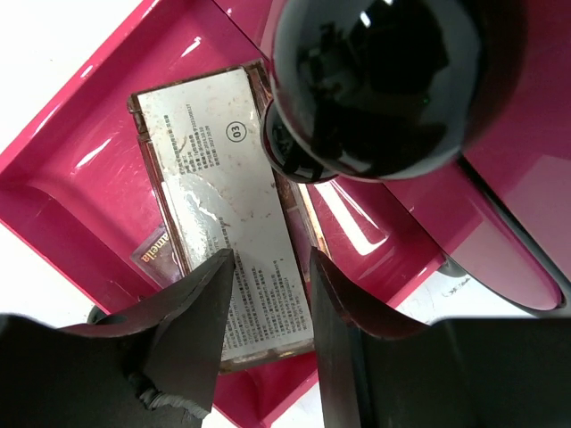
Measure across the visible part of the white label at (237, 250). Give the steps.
Physical span ≈ 11.9 cm
Endpoints: (191, 82), (265, 349)
Span in the image = √((265 − 191)² + (349 − 82)²) = 277 px
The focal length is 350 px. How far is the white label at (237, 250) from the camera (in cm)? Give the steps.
Depth = focal length × physical span ÷ span in the image = 350 × 11.9 ÷ 277 = 15.0 cm
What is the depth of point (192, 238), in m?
0.149
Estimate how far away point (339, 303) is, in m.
0.089
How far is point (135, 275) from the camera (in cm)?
17.9
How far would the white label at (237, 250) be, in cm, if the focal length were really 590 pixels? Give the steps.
Depth = focal length × physical span ÷ span in the image = 590 × 11.9 ÷ 277 = 25.3 cm
